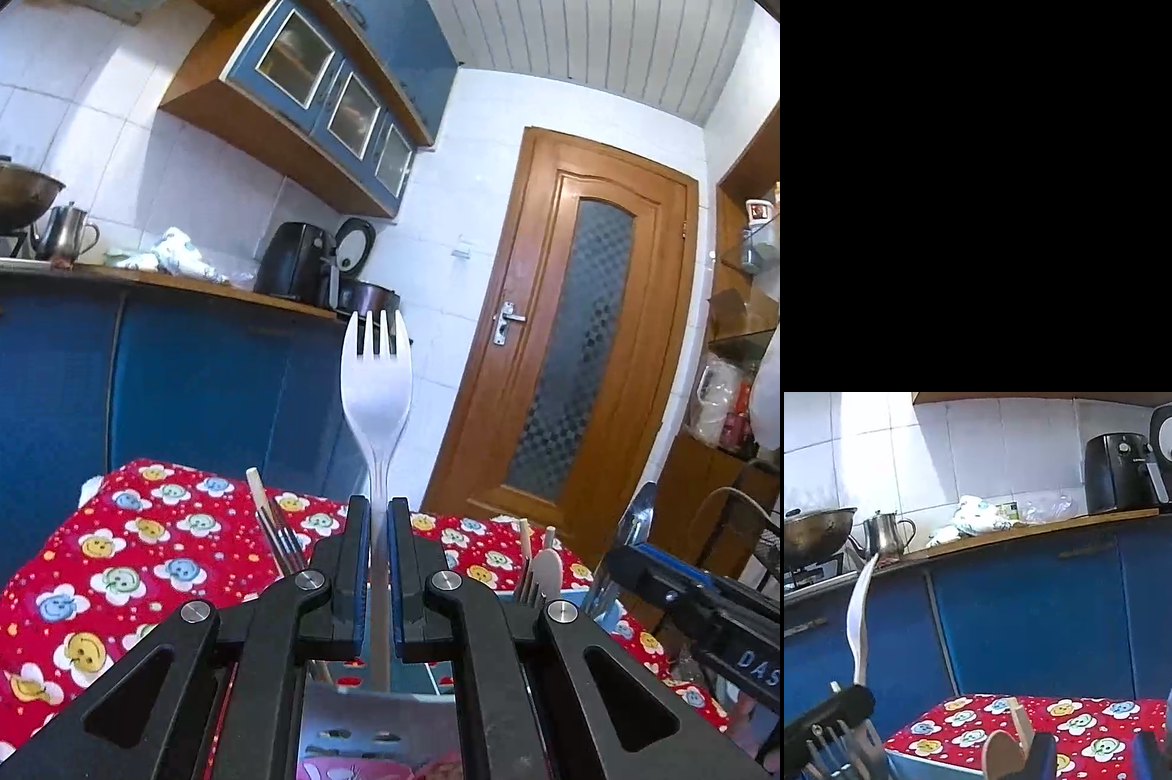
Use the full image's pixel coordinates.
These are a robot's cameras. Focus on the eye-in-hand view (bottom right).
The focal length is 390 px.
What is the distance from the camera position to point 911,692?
0.740 meters

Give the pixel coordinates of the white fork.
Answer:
(862,624)

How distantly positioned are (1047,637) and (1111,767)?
0.550 metres

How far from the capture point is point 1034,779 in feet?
0.291

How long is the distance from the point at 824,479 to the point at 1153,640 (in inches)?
43.74

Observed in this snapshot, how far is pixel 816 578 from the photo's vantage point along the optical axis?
0.892 m

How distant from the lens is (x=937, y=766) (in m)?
0.193

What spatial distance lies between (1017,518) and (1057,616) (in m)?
0.447

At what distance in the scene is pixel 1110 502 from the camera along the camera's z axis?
1.150m

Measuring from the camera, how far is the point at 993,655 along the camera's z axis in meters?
0.796

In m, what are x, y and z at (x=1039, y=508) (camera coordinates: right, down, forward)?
(0.215, -0.285, 1.375)

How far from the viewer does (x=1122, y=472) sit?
3.656 feet

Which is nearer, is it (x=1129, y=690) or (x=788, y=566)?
(x=788, y=566)

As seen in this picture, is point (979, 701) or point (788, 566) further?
point (788, 566)

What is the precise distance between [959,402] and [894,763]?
1280 mm

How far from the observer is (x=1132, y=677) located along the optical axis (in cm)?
93.5

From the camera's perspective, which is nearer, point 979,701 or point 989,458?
point 979,701

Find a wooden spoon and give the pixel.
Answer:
[1004, 755]

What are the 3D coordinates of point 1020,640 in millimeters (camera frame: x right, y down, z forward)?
(91, 117, 815)
